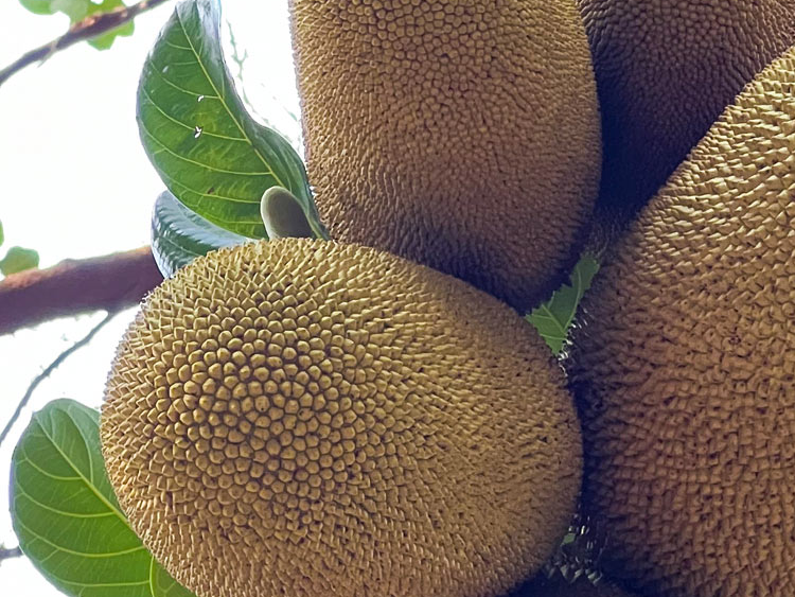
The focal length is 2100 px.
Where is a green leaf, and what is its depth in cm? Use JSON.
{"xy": [210, 126], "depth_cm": 138.9}
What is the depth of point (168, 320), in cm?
107.1
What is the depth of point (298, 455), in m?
1.037
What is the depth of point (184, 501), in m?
1.048
